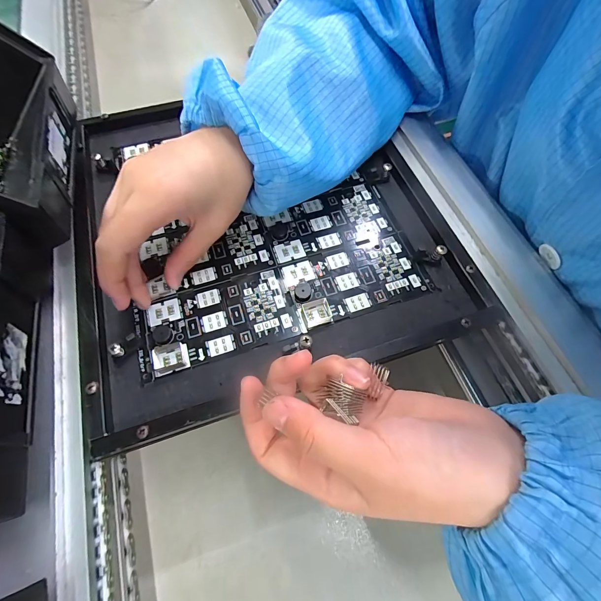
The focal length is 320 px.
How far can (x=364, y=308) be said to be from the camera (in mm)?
226

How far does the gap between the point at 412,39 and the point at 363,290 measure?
19.5cm

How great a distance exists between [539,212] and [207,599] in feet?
1.193

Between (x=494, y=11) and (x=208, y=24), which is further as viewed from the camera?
(x=208, y=24)

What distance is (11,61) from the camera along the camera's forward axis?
22.9 centimetres

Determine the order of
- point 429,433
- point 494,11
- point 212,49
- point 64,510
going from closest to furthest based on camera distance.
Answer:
point 429,433 → point 64,510 → point 494,11 → point 212,49

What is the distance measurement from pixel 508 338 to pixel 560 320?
0.130ft

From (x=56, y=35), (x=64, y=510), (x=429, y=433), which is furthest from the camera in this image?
(x=56, y=35)

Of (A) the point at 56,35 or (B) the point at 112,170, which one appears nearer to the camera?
(B) the point at 112,170

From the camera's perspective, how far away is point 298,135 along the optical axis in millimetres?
211

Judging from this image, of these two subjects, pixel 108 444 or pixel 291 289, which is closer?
pixel 108 444

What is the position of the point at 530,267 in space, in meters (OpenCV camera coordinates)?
(0.172, -0.024, 0.240)

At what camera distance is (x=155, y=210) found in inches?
6.77

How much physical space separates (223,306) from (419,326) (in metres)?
0.135

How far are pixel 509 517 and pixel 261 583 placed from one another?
21.2cm

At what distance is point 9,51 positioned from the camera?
22.4 cm

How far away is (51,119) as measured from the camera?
216 mm

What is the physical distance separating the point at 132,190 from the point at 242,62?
1.843ft

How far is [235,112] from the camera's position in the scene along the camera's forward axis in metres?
0.181

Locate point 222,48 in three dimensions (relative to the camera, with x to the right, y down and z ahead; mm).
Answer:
(-139, -454, 577)

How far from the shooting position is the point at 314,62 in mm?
228

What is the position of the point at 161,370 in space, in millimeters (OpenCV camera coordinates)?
(-89, 45, 206)

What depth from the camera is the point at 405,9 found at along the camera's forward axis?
23.3cm
